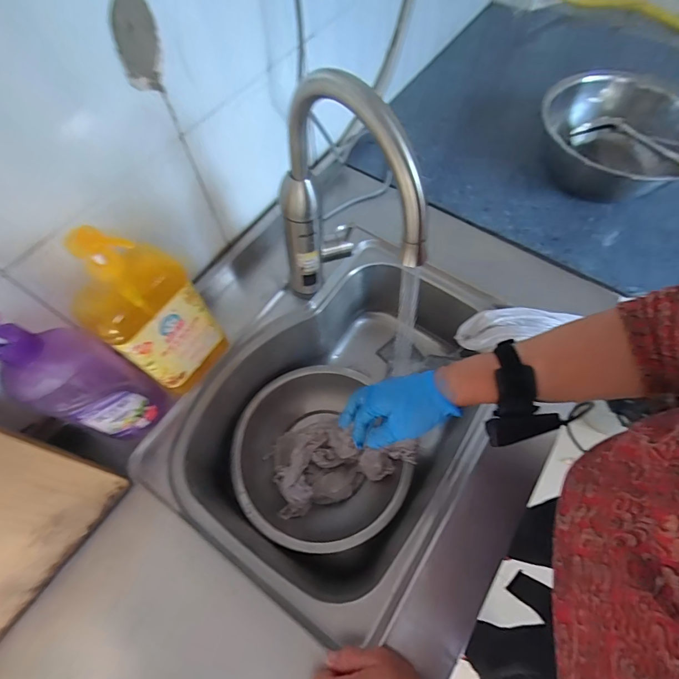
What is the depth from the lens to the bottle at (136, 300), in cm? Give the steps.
Edges: (64, 238), (221, 356)
Actual size parallel to the image plane ≈ 24.5 cm
Size in the image = √((221 − 64)² + (356 − 238)²) = 196 px
Focal length ≈ 380 px
Depth = focal length × actual size ÷ size in the image = 380 × 24.5 ÷ 196 = 47.5 cm
